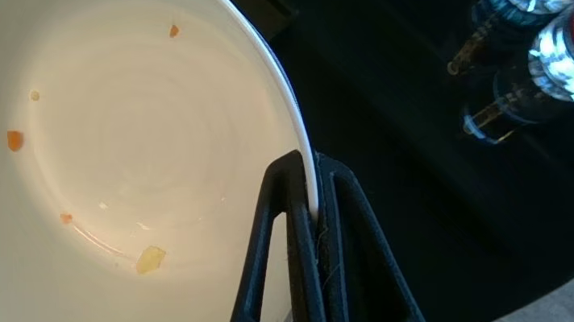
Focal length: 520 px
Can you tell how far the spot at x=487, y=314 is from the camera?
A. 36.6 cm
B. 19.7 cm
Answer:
A
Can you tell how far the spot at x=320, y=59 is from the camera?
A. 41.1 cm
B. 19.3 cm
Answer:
A
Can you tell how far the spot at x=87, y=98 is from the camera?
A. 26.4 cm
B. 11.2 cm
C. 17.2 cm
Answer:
C
